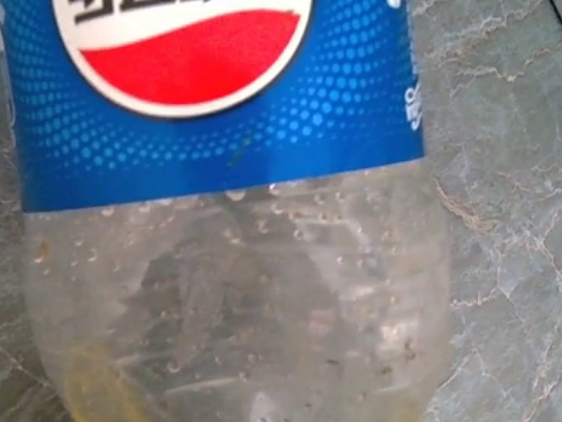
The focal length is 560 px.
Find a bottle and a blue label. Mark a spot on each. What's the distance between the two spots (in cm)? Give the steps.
Bottle: at (238, 295), depth ≈ 6.3 cm
Blue label: at (197, 52), depth ≈ 5.7 cm
Offset across the image ≈ 2.6 cm
Depth offset = 6.3 − 5.7 = 0.6 cm
Straight-line distance = √(offset across the image² + depth offset²) = √(2.6² + 0.6²) = 2.7 cm
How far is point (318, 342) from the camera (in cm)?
6.5
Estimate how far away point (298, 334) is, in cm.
6.5
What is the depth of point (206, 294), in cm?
6.3
